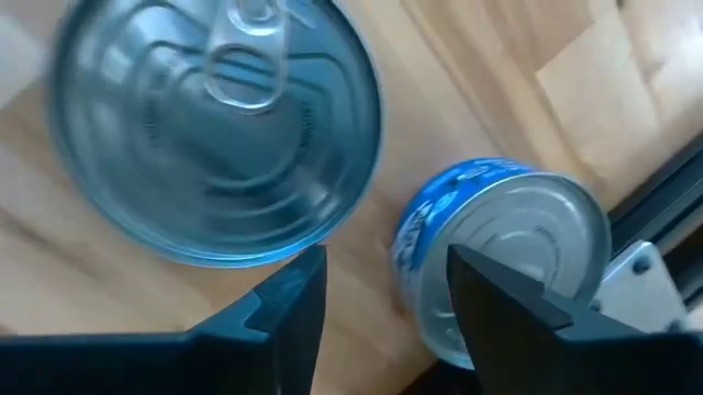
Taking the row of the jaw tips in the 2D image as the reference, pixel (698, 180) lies above it.
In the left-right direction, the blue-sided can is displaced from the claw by 0.04 metres to the right.
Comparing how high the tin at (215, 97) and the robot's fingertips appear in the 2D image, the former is higher.
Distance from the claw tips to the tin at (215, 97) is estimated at 0.08 metres.
